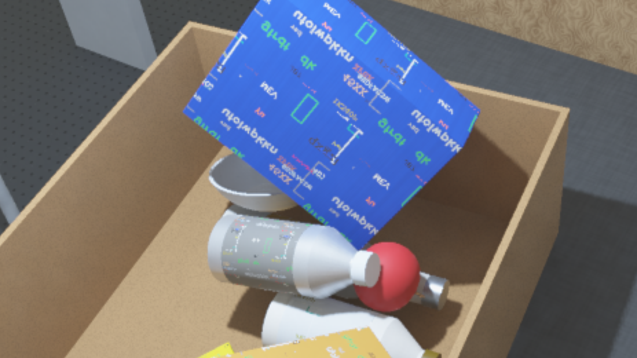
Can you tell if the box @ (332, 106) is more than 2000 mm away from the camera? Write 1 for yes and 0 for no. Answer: 0
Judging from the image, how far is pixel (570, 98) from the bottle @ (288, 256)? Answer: around 455 mm
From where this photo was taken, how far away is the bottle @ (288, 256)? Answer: around 857 mm
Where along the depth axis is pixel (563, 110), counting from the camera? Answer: around 877 mm
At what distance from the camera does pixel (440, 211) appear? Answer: around 1035 mm
